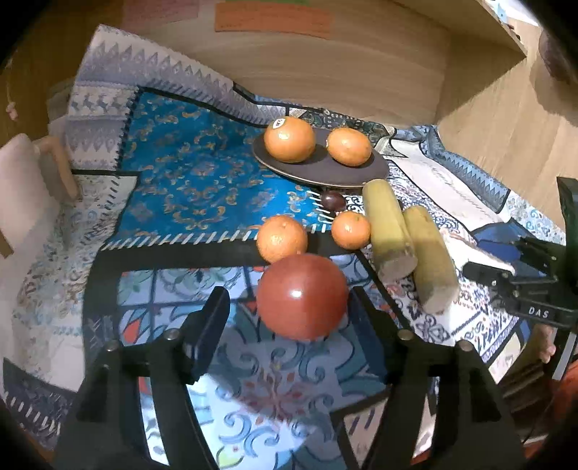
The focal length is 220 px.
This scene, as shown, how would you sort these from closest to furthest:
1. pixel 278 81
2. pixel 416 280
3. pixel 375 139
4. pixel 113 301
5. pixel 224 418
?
pixel 224 418, pixel 113 301, pixel 416 280, pixel 278 81, pixel 375 139

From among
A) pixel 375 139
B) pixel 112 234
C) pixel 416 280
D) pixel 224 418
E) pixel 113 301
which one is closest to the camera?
pixel 224 418

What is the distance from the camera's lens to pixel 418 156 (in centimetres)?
41.3

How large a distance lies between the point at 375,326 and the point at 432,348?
0.026 metres

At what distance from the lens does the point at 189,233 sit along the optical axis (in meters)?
0.176

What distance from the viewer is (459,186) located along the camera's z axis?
1.082 feet

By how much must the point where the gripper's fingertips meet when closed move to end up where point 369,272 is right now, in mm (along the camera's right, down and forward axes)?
(64, -3, 38)

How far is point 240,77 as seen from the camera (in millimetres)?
312

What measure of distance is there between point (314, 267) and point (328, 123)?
0.375m

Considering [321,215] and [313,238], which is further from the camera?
[321,215]

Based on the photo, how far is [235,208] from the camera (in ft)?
0.704

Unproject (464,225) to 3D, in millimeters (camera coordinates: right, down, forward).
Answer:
(228, -10, 223)

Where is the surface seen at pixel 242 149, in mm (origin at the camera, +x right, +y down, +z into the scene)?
(-70, -125, 313)

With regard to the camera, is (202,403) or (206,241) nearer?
(202,403)

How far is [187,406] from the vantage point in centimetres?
4.2

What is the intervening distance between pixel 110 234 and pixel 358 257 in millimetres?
238

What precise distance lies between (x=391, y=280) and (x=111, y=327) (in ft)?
0.680

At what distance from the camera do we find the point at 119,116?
0.577 ft

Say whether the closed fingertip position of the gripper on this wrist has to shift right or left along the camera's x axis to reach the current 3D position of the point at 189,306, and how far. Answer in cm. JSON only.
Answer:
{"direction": "left", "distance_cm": 6.2}

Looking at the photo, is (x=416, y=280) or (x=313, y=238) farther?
(x=313, y=238)

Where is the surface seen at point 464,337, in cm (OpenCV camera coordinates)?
(13.6, 8.1, 11.7)

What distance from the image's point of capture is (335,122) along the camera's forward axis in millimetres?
389

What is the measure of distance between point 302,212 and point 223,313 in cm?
14.4

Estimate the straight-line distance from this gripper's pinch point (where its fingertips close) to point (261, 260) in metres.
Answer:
0.043

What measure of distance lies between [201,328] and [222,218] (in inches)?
5.39

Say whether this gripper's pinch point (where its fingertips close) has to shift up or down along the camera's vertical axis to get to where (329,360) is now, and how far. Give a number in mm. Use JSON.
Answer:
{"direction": "down", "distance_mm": 39}

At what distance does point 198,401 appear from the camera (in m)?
0.088
